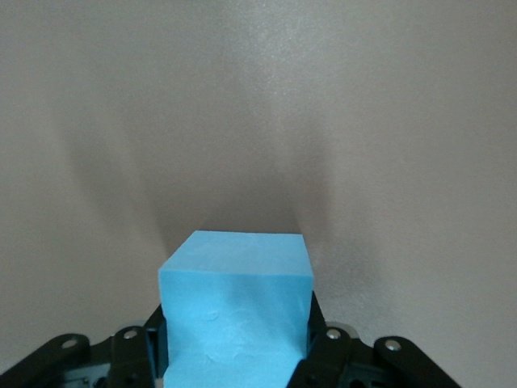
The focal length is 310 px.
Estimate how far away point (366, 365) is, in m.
0.104
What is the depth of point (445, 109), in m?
0.160
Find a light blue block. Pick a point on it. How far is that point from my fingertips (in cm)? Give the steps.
Where the fingertips would meet: at (241, 315), depth ≈ 16.4 cm
Light blue block: at (236, 290), depth ≈ 12.1 cm
Forward = object depth − fingertip depth = 12.1 − 16.4 = -4.3 cm
Right of the fingertips ≈ 0.1 cm
Down from the fingertips ≈ -2.6 cm
Distance = √(forward² + right² + down²) = √((-4.3)² + 0.1² + (-2.6)²) = 5.0 cm
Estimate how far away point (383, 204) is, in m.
0.170
